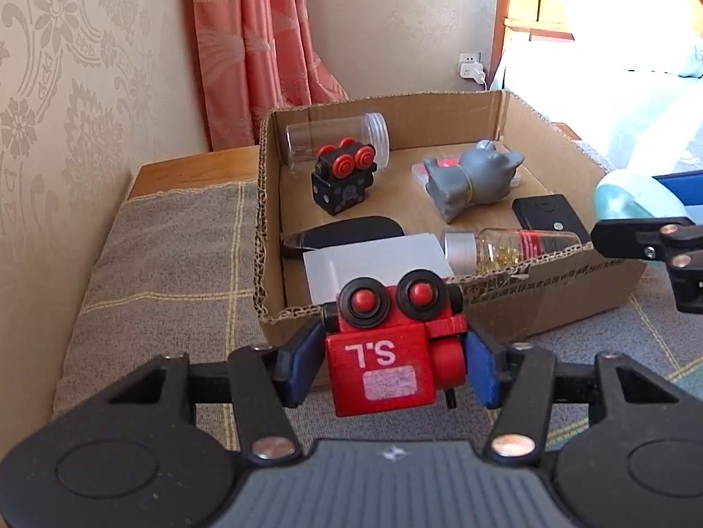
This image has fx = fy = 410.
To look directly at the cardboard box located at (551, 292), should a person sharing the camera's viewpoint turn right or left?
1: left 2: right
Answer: 2: right
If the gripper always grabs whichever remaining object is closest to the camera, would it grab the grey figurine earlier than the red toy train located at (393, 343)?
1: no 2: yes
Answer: 1: no
